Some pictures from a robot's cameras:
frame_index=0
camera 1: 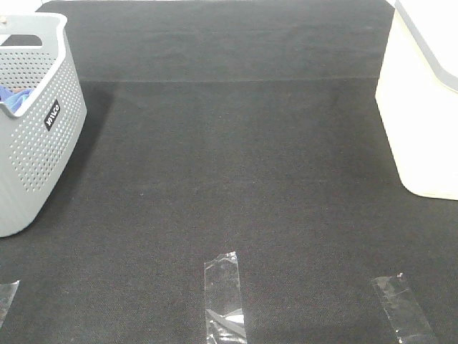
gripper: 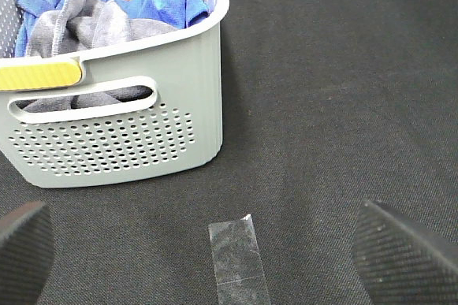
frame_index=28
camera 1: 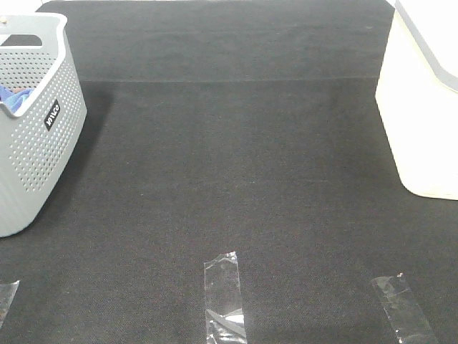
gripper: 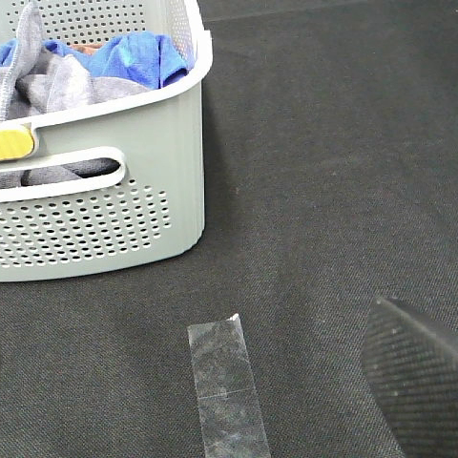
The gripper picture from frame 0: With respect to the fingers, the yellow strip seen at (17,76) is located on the left.
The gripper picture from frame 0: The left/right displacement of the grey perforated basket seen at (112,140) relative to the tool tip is 8.3 centimeters to the left.
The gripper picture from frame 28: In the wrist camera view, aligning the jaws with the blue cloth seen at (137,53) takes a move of 4.2 centimeters to the left and 4.8 centimeters up.
